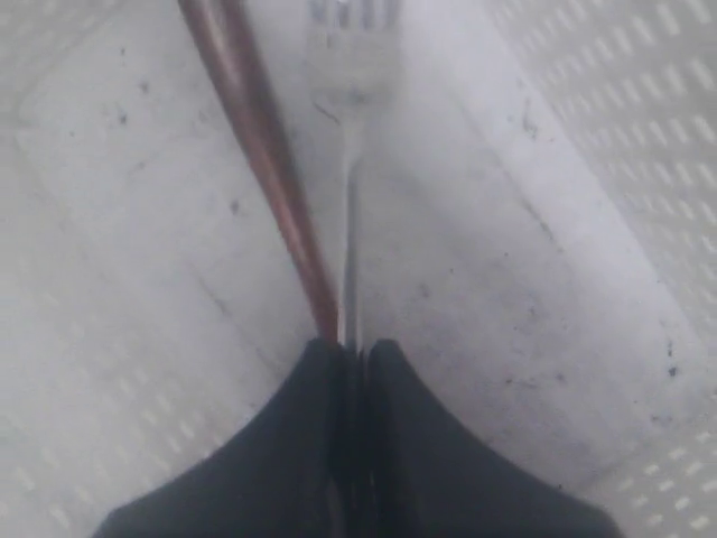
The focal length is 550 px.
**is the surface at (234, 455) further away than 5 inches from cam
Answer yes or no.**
No.

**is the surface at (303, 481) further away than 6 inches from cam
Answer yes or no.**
No.

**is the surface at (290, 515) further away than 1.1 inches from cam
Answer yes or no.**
Yes.

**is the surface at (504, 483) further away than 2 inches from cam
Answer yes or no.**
Yes.

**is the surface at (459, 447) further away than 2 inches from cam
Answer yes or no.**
Yes.

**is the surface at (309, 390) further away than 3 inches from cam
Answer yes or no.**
Yes.

